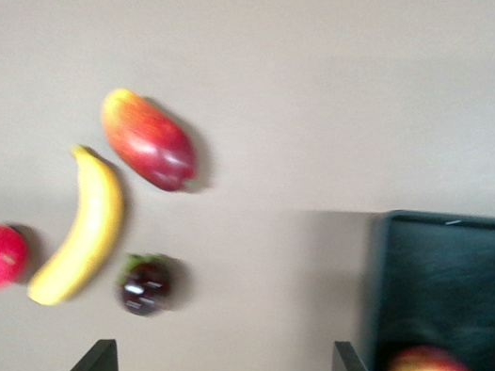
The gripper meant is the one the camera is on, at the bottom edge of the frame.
Before approaching the banana, the arm must first move 6.4 inches left and 0.6 inches up.
The distance from the fingertips to the dark round fruit at pixel x=145, y=288 is 8.9 inches.
The fingertips would draw even with the banana after a forward move of 9.0 inches.
